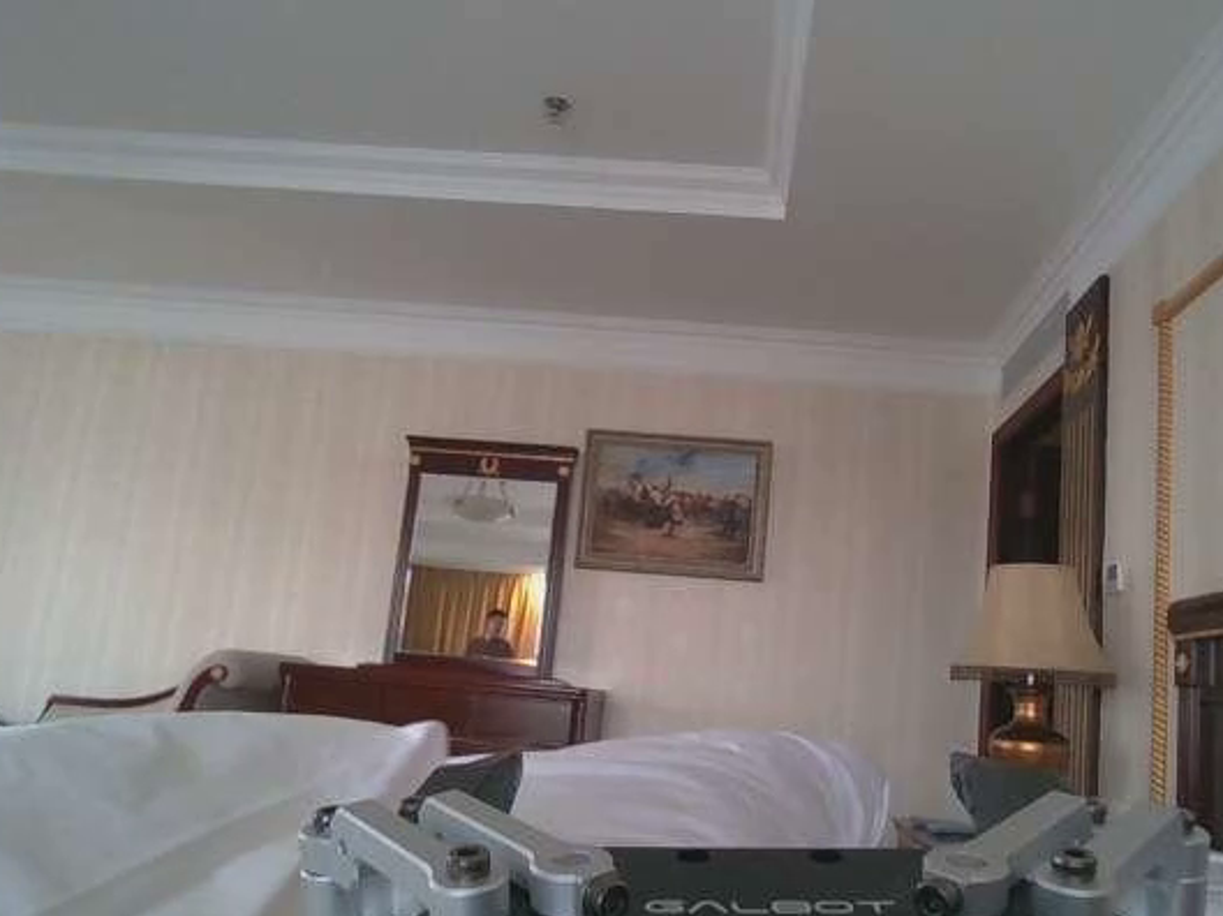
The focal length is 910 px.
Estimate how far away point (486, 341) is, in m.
3.879
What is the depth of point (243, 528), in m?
3.804
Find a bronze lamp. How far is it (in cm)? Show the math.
Position in the image: (1032, 646)
Edge pixels: (972, 639), (1089, 684)
Size in the image = √((1089 - 972)² + (684 - 639)²) = 125 px
Real size ≈ 30.9 cm
Distance = focal length · real size / size in the image = 910 · 30.9 / 125 = 225.0 cm
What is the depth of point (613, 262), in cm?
334.3
